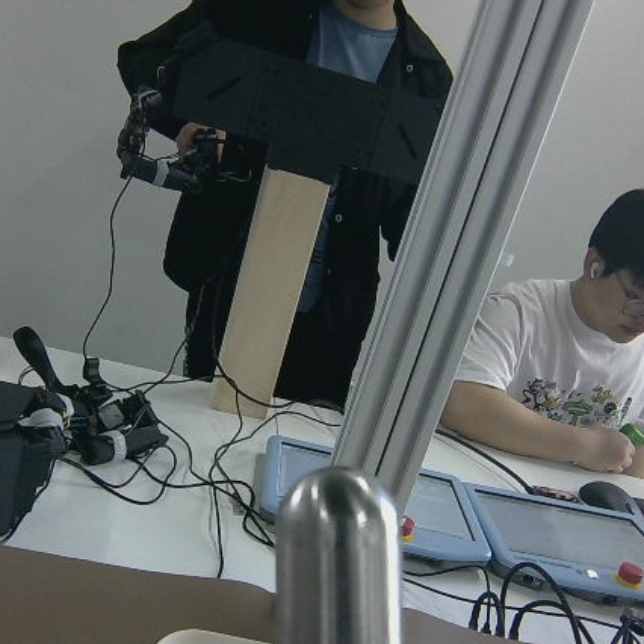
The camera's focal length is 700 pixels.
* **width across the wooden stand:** 3.8in
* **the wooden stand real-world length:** 13.8in
